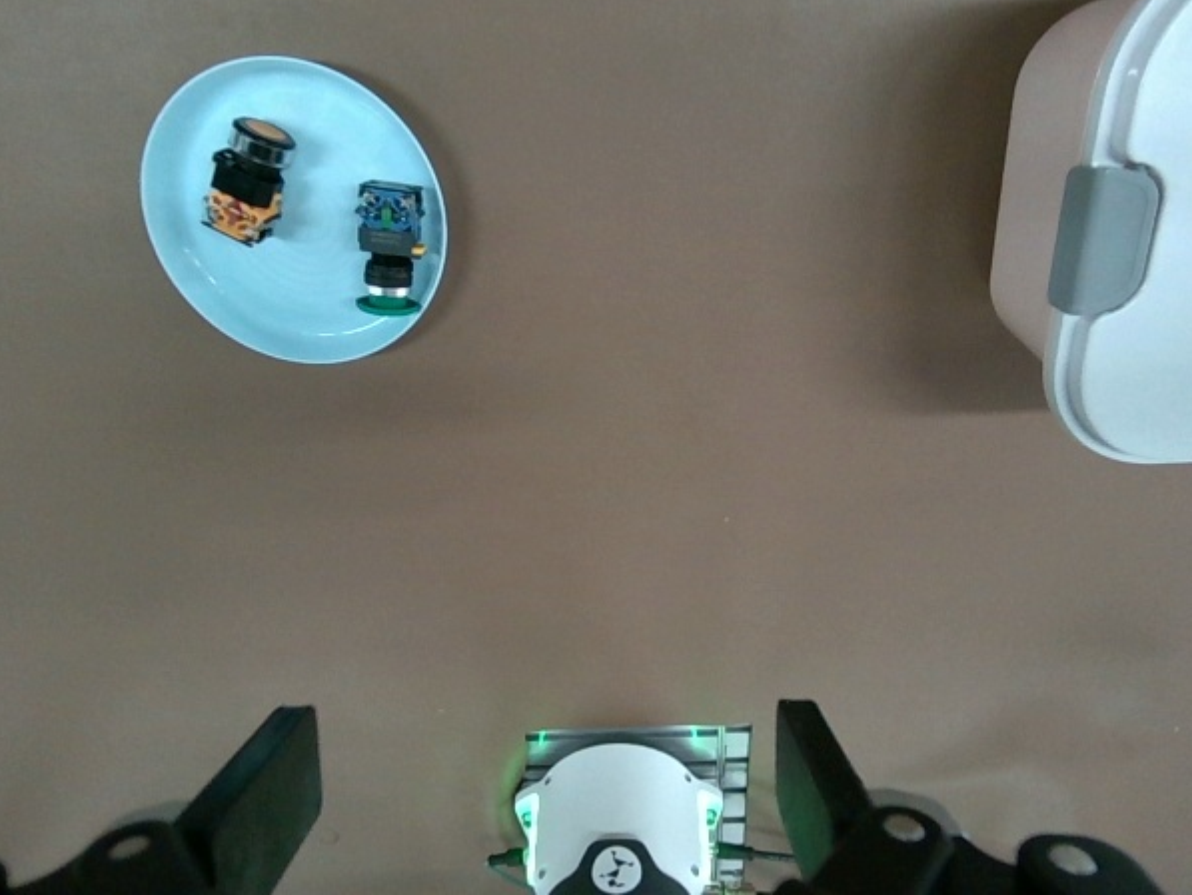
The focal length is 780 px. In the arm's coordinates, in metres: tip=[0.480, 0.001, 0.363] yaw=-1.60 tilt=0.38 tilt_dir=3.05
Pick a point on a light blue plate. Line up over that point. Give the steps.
Light blue plate: pixel (282, 294)
Spot straight below the gripper: (596, 261)
Offset right in the image ≈ -0.206 m
Offset up in the image ≈ -0.016 m
Image right, in the arm's axes = (cos(yaw), sin(yaw)) = (cos(-1.60), sin(-1.60)) = (-0.029, -1.000)
Image up, in the arm's axes = (-sin(yaw), cos(yaw)) = (1.000, -0.029)
Move = offset right × image right + offset up × image up = -0.206 × (-0.029, -1.000) + (-0.016) × (1.000, -0.029) = (-0.010, 0.206) m
New position = tip + move = (0.480, 0.001) + (-0.010, 0.206) = (0.470, 0.207) m
Distance to move = √((-0.010)² + 0.206²) = 0.206 m
Lined up already (within 0.02 m)? 0.206 ≥ 0.02, so no
